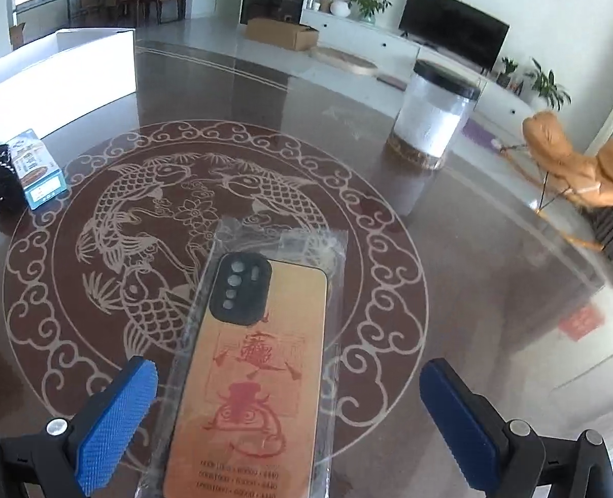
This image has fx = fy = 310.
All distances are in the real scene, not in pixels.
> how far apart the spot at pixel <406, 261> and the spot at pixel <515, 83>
Around 2853 millimetres.
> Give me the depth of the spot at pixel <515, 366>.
Around 229 millimetres.
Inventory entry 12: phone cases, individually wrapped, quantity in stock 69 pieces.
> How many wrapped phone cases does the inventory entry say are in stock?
69 pieces
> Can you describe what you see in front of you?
I see an orange phone case in a clear plastic sleeve on a dark glossy table decorated with a fish pattern, with a clear jar, boxes and a living area beyond it, and my gripper fingers at the bottom.
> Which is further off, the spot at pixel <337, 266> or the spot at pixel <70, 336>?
The spot at pixel <337, 266>.
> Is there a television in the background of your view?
Yes, a television stands on the white cabinet in the background.
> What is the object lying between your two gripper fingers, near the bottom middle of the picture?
A phone case in clear plastic packaging.
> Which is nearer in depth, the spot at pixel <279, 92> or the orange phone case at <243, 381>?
The orange phone case at <243, 381>.
